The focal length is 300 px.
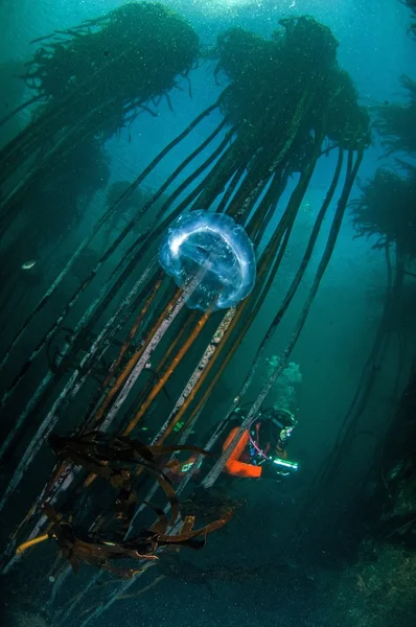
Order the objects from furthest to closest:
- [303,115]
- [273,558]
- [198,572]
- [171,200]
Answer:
[273,558], [198,572], [171,200], [303,115]

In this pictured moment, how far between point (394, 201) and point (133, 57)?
7903mm

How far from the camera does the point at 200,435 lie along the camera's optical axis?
12.8 m

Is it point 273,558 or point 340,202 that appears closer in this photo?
point 340,202

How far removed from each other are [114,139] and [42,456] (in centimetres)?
3974

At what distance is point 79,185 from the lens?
490 inches

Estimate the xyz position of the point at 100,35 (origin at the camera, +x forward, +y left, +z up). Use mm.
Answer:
(6453, 2292, 5958)

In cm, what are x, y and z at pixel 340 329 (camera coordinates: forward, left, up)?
(2722, -1193, -146)

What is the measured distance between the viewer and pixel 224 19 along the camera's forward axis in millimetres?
13250

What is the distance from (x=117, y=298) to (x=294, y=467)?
16.0m

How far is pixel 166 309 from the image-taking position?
2312 mm

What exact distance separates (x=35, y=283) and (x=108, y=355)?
4.16 meters

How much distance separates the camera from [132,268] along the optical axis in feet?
12.1

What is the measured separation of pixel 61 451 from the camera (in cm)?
213

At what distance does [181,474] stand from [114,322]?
3577 millimetres

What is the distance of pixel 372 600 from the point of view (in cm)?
523

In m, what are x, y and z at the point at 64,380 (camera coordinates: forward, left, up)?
(10.86, 5.17, -2.43)

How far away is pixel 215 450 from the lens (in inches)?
225

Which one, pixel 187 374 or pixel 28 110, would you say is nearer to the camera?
pixel 187 374

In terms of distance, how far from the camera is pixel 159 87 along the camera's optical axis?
22.2 feet

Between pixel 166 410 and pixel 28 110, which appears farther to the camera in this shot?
pixel 28 110

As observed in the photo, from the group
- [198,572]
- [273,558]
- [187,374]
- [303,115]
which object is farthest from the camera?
[187,374]

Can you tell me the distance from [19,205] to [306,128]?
5012 mm
